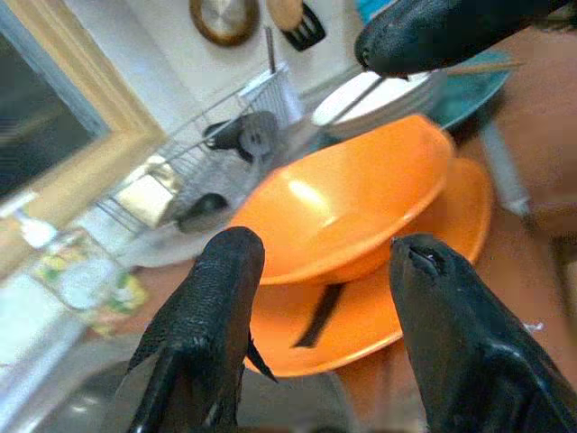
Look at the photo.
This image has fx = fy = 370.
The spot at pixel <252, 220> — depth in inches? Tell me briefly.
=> I'd say 12.8 inches.
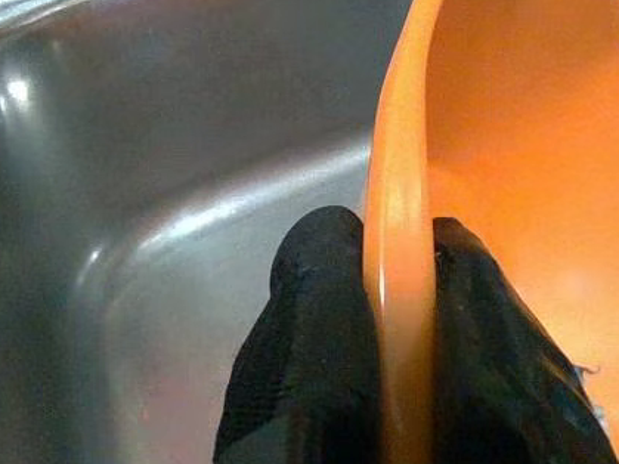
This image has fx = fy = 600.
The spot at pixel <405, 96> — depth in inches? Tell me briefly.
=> I'd say 3.0 inches.
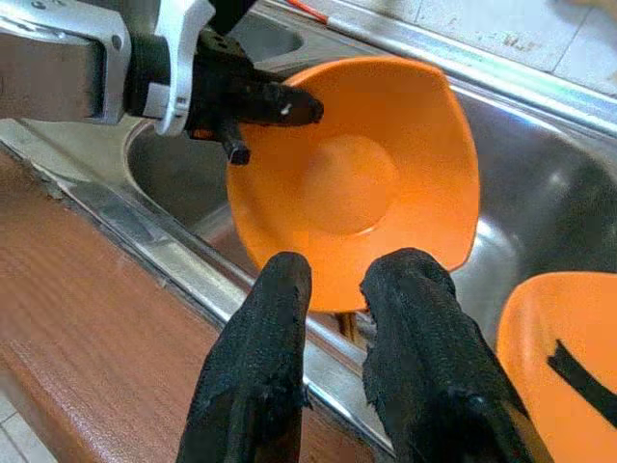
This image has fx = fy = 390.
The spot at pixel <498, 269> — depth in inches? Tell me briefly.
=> I'd say 17.6 inches.
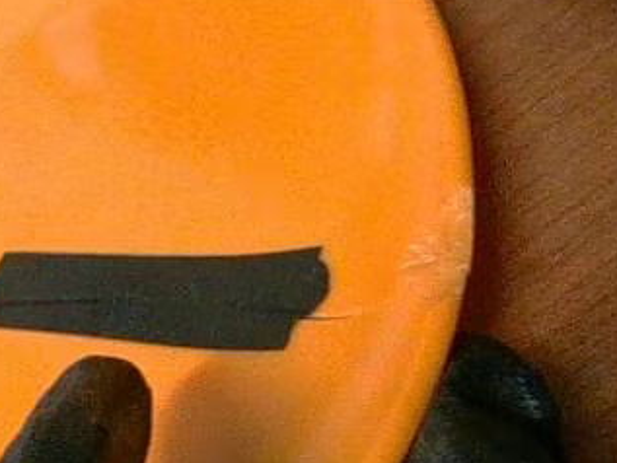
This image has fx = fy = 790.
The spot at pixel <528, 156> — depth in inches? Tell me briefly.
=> I'd say 4.3 inches.
